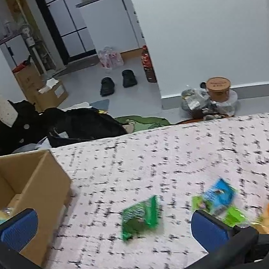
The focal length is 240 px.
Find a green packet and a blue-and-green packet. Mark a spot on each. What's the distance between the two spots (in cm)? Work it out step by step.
Green packet: pixel (139, 218), depth ≈ 29.2 cm
Blue-and-green packet: pixel (219, 195), depth ≈ 27.4 cm
Difference across the image ≈ 10.3 cm
Depth difference = 29.2 − 27.4 = 1.8 cm
Straight-line distance = √(difference across the image² + depth difference²) = √(10.3² + 1.8²) = 10.5 cm
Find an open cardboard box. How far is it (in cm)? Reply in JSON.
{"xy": [40, 173], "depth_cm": 34.6}
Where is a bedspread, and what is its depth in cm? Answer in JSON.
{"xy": [235, 147], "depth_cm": 34.0}
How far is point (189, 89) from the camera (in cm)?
121.5
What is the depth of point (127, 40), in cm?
237.6
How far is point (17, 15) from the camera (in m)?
2.71
